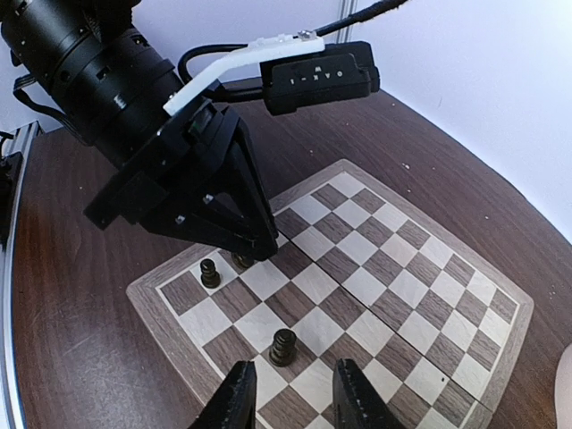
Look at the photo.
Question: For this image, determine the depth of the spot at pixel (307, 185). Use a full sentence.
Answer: The spot at pixel (307, 185) has a depth from the camera of 12.9 inches.

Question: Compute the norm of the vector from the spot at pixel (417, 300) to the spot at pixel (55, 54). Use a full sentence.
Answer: The Euclidean distance from the spot at pixel (417, 300) to the spot at pixel (55, 54) measures 11.8 inches.

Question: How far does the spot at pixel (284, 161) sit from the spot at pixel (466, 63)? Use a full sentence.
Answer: As the crow flies, the spot at pixel (466, 63) to the spot at pixel (284, 161) is 15.7 inches.

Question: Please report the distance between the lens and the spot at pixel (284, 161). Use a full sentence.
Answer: The scene depth at the spot at pixel (284, 161) is 15.6 inches.

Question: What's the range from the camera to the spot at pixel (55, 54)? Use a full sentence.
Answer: The image puts the spot at pixel (55, 54) at a depth of 3.7 inches.

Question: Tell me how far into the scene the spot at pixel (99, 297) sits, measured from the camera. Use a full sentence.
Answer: The distance from the camera to the spot at pixel (99, 297) comes out to 9.3 inches.

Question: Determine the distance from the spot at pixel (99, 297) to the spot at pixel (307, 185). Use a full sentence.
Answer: The distance separating the spot at pixel (99, 297) and the spot at pixel (307, 185) is roughly 9.5 inches.

